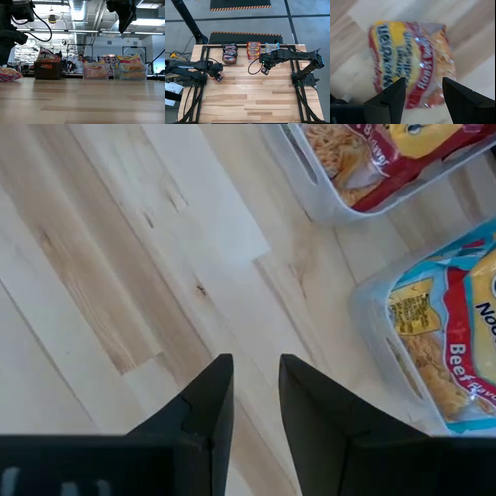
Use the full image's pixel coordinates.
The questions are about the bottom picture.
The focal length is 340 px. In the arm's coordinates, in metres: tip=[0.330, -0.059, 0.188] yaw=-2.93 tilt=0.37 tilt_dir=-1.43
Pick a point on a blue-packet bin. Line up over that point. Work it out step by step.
Blue-packet bin: pixel (470, 331)
Spot straight below the gripper: (231, 335)
Gap right in the picture ≈ 0.150 m
Gap up in the picture ≈ 0.008 m
Picture right, in the arm's axes = (cos(yaw), sin(yaw)) = (cos(-2.93), sin(-2.93)) = (-0.978, -0.210)
Picture up, in the arm's axes = (-sin(yaw), cos(yaw)) = (0.210, -0.978)
Move = gap right × picture right + gap up × picture up = 0.150 × (-0.978, -0.210) + 0.008 × (0.210, -0.978) = (-0.145, -0.039) m
Target = tip + move = (0.330, -0.059) + (-0.145, -0.039) = (0.185, -0.098) m
Distance to move = √((-0.145)² + (-0.039)²) = 0.150 m
Already lined up (within 0.02 m)? 0.150 ≥ 0.02, so no
